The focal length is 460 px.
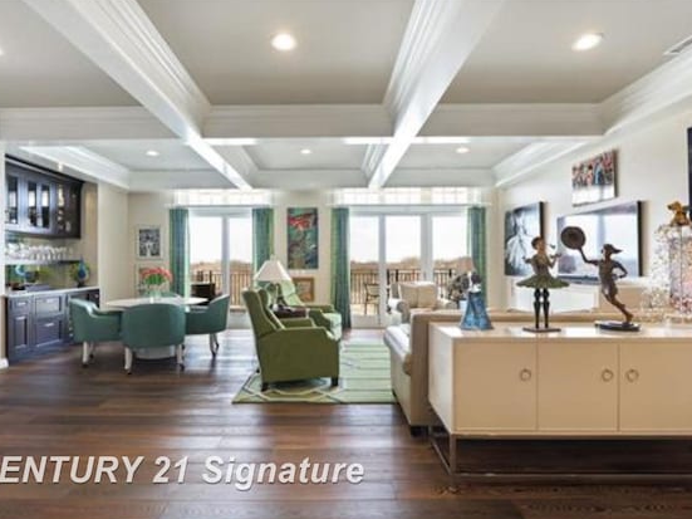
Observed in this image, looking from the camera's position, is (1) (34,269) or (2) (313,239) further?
(2) (313,239)

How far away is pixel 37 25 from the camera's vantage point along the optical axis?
10.0 feet

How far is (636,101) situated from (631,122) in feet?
0.75

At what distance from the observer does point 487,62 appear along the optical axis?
12.4 feet

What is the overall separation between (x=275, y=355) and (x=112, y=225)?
5.29 metres

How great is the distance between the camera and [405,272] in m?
8.69

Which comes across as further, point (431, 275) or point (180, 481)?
point (431, 275)

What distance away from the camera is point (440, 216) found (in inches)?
344

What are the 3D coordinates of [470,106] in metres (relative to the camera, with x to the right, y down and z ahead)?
(1.30, -1.61, 4.84)

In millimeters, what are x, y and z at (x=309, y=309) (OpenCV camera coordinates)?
(-496, 679, 6161)

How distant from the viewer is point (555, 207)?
6482mm

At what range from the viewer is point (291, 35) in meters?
3.26

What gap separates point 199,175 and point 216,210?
32.6 inches

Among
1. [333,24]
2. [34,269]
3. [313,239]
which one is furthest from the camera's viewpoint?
[313,239]

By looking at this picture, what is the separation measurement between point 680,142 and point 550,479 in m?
3.36

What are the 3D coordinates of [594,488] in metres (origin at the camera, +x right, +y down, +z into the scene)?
(1.36, 1.26, 2.56)

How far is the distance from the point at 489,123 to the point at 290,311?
3.04 m

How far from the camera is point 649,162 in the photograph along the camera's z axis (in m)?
4.64

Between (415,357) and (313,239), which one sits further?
(313,239)

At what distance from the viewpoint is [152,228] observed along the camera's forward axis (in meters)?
8.52

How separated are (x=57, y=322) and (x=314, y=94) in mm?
4942

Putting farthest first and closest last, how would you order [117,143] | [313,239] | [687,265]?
1. [313,239]
2. [117,143]
3. [687,265]

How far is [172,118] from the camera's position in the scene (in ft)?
13.4
